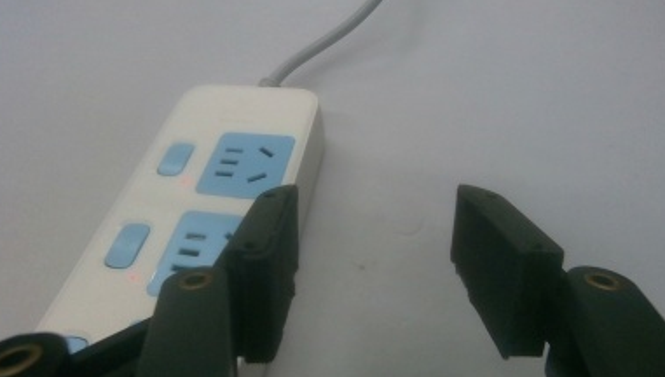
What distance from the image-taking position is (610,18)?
250 millimetres

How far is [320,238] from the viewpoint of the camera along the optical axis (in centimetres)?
16.8

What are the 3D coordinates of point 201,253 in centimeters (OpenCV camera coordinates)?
(-4.6, 2.3, 13.4)

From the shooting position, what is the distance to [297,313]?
0.15 m

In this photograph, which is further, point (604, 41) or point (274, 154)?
point (604, 41)

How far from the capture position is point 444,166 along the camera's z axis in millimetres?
187

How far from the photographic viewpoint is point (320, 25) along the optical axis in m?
0.27

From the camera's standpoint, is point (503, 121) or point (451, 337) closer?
point (451, 337)

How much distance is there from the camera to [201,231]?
5.49 inches

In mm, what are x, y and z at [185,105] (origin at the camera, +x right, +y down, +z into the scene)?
(-71, -40, 185)

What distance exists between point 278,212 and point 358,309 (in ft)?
0.25

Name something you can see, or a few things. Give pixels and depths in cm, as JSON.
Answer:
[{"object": "power strip", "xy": [227, 178], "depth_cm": 15.4}]

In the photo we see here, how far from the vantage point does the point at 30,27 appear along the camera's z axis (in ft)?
0.98

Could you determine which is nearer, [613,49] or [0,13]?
[613,49]

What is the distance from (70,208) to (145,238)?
0.08m

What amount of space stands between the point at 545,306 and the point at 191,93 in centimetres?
17.8

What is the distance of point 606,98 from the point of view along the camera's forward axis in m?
0.21

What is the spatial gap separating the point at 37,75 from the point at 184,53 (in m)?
0.10
